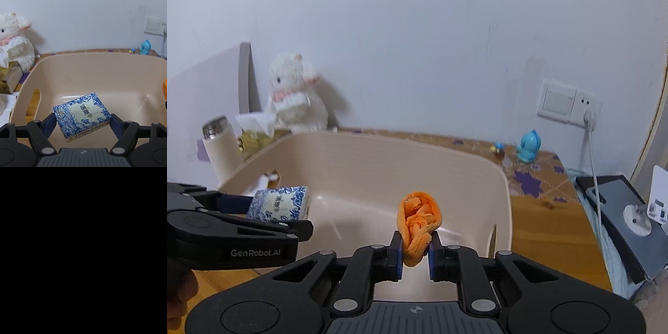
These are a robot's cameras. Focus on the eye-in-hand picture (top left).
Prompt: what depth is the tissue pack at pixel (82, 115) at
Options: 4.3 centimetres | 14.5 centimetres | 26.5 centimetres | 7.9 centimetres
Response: 14.5 centimetres

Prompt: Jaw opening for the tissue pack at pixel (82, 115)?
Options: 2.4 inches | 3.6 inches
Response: 2.4 inches

